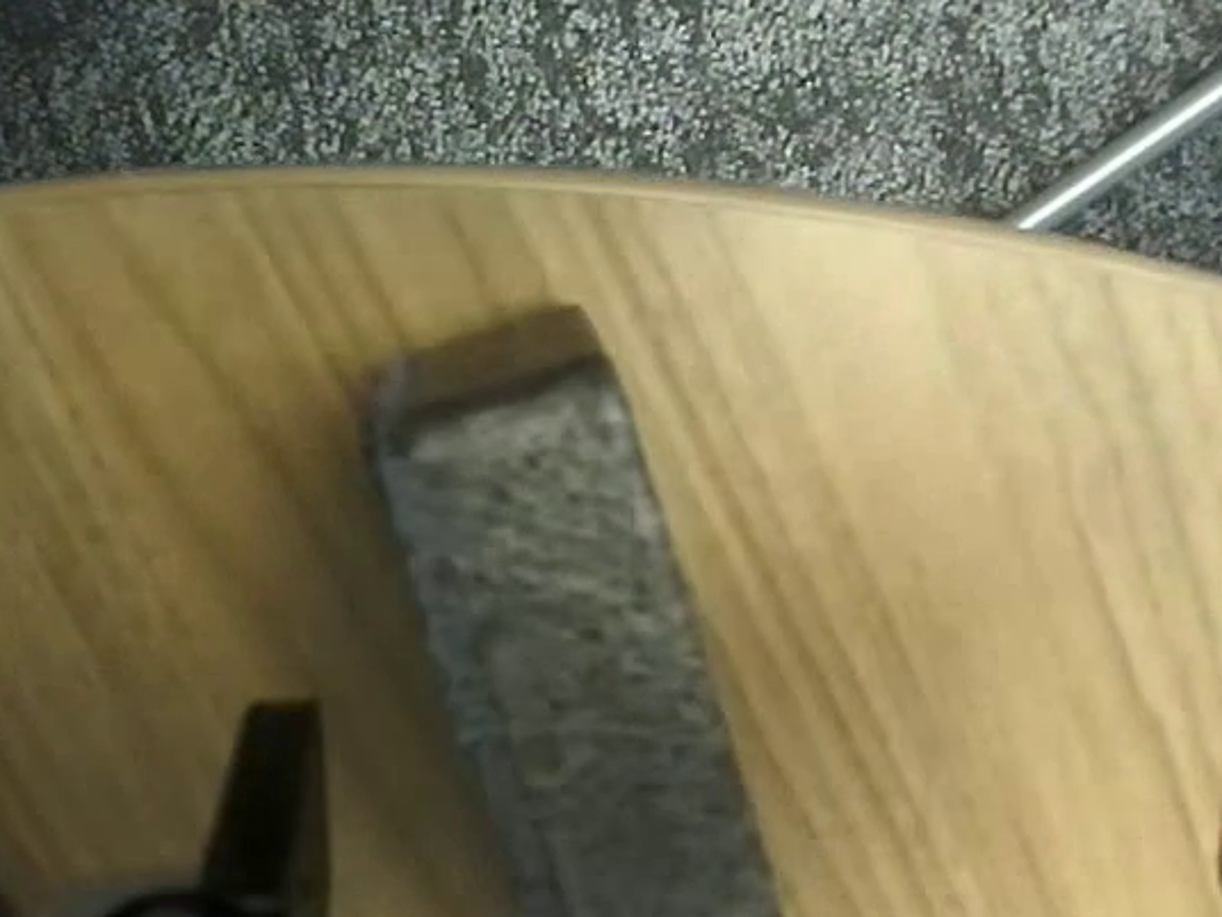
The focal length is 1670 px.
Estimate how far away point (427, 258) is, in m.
0.23
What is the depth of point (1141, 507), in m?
0.23
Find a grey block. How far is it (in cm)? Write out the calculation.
Pixel: (552, 598)
Edges: (479, 778), (717, 705)
Span in the image = sqrt((717 - 479)**2 + (778 - 705)**2) = 249 px
Physical span ~ 2.9 cm
Depth = focal length * physical span / span in the image = 1670 * 2.9 / 249 = 19.4 cm
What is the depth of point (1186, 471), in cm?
23.2
